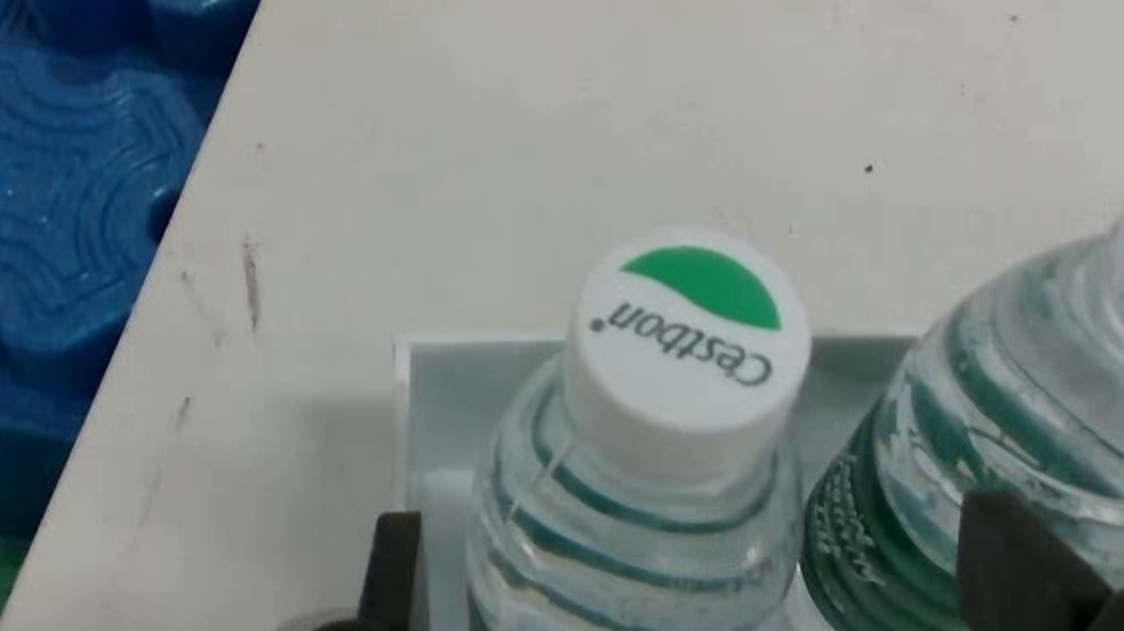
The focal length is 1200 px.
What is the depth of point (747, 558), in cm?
18.8
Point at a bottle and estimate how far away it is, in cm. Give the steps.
Location: (633, 526)
Edge pixels: (507, 410), (798, 542)
Apparent size = √((798 - 507)² + (542 - 410)²) = 320 px
True size ≈ 5.2 cm
Depth = focal length · true size / apparent size = 1200 · 5.2 / 320 = 19.5 cm
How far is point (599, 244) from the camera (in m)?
0.402
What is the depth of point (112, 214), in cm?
43.7
